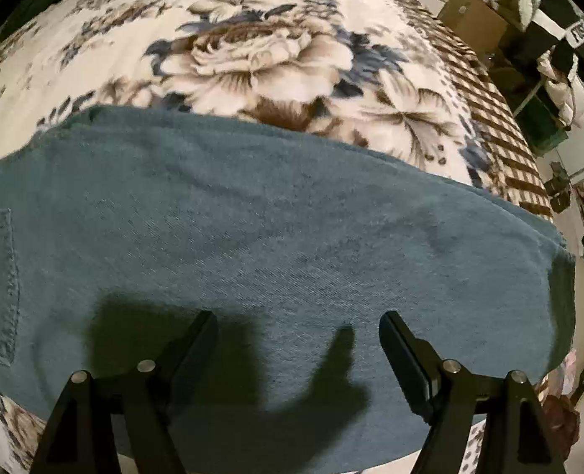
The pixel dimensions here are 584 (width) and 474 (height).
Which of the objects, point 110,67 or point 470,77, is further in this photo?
point 470,77

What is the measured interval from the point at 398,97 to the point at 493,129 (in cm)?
18.6

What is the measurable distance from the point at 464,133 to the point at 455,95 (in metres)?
0.084

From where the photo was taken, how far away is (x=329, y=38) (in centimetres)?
25.5

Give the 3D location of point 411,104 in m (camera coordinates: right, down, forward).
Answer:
(0.136, -0.153, 0.242)

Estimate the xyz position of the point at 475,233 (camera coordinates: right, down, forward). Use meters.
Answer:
(0.154, -0.004, 0.176)

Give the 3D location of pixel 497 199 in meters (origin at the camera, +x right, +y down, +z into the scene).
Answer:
(0.206, -0.040, 0.195)

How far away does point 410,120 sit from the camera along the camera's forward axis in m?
0.233

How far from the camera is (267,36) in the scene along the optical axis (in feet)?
0.814

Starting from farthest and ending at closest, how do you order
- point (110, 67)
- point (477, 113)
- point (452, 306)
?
point (477, 113), point (110, 67), point (452, 306)

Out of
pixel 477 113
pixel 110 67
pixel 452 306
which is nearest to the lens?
pixel 452 306

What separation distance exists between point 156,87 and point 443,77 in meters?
0.388

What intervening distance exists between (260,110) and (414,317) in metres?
0.210

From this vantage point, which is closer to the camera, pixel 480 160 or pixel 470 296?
pixel 470 296

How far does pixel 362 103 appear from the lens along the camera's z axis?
0.226 meters

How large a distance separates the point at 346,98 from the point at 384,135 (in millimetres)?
53

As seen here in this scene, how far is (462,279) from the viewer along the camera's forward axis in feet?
0.546

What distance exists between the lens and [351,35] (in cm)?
26.9

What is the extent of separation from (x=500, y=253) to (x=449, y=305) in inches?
3.13

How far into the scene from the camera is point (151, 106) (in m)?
0.199

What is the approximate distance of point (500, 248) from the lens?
175 millimetres

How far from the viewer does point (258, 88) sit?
216 millimetres

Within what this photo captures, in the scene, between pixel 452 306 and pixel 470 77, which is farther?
pixel 470 77
